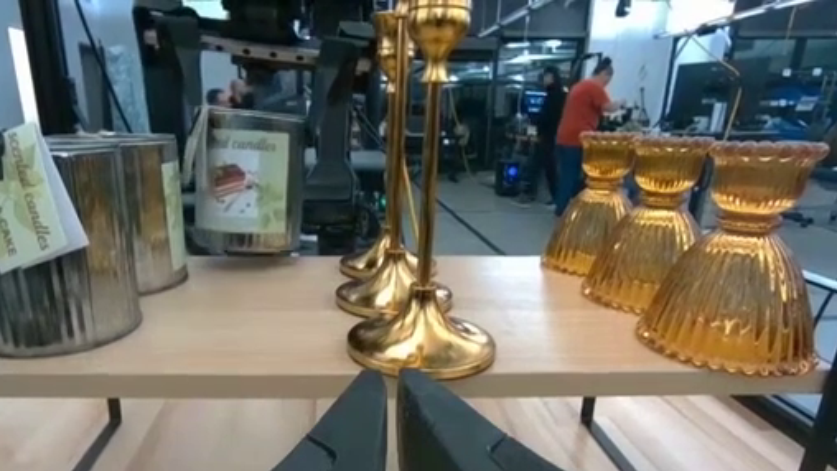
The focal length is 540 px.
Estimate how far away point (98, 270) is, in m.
0.244
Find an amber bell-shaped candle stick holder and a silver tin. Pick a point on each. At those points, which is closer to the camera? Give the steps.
Amber bell-shaped candle stick holder: pixel (729, 321), depth ≈ 23.3 cm
Silver tin: pixel (231, 233), depth ≈ 34.7 cm
Depths: 23.3 < 34.7
Closer to the camera: amber bell-shaped candle stick holder
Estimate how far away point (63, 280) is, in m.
0.235
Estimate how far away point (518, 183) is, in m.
5.677
